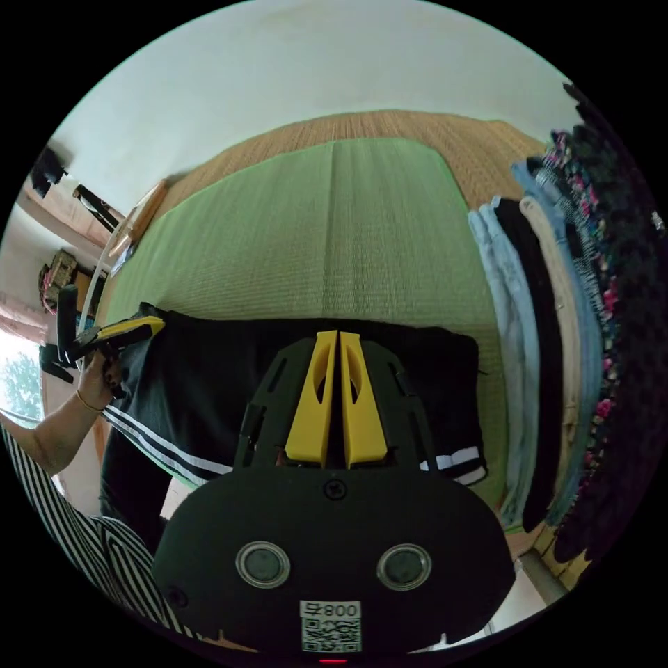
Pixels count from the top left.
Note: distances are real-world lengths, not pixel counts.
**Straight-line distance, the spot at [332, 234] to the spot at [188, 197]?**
56.6 cm

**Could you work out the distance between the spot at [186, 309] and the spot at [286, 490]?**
35.4 cm

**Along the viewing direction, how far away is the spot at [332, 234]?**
24.1 cm

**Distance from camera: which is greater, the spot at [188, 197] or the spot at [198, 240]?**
the spot at [188, 197]

